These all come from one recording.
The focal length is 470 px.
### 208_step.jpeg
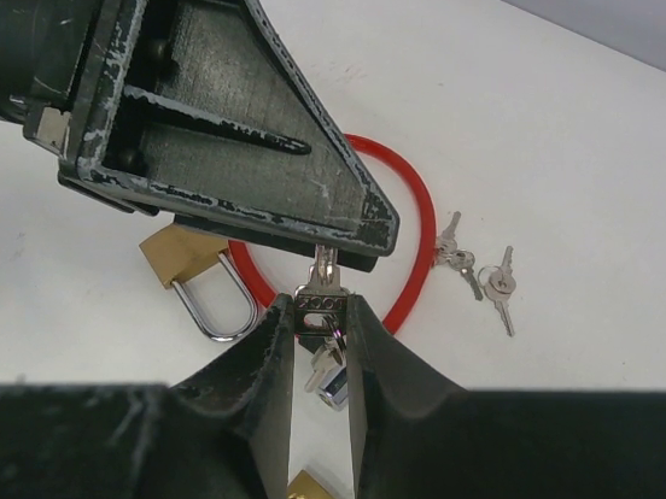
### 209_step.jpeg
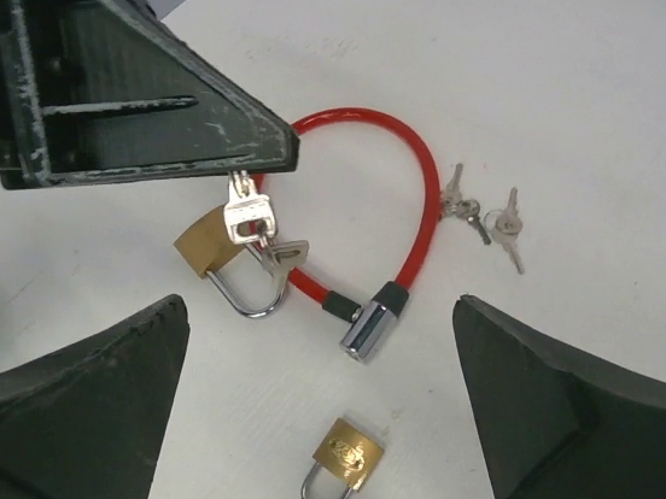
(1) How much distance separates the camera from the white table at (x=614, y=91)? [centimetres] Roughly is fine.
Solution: The white table at (x=614, y=91) sits about 41 centimetres away.
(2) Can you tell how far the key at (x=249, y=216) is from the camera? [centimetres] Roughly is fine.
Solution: About 16 centimetres.
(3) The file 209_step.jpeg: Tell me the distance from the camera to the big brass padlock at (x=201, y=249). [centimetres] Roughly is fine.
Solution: Its depth is about 40 centimetres.
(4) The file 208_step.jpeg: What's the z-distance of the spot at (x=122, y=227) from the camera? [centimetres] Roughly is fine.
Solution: 39 centimetres, roughly.
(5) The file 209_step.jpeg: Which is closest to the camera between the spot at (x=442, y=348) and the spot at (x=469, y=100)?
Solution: Looks like the spot at (x=442, y=348).
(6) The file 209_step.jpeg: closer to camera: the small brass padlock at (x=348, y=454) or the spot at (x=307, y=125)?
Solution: The small brass padlock at (x=348, y=454) is closest.
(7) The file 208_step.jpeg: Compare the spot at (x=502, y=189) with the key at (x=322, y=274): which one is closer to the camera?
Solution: The key at (x=322, y=274), it seems.
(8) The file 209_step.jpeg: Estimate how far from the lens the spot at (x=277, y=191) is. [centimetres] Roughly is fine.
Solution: That's 43 centimetres.
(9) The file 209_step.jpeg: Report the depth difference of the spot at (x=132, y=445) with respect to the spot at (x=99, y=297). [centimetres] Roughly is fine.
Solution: About -31 centimetres.
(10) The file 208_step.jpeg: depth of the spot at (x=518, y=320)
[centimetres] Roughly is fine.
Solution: Roughly 34 centimetres.
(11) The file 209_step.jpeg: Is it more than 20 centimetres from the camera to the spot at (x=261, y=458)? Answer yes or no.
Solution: yes
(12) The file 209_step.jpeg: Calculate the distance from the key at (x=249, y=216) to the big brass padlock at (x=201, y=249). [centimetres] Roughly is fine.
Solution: They're about 25 centimetres apart.
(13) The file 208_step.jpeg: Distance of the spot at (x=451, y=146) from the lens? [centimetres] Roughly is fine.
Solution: Looks like 44 centimetres.
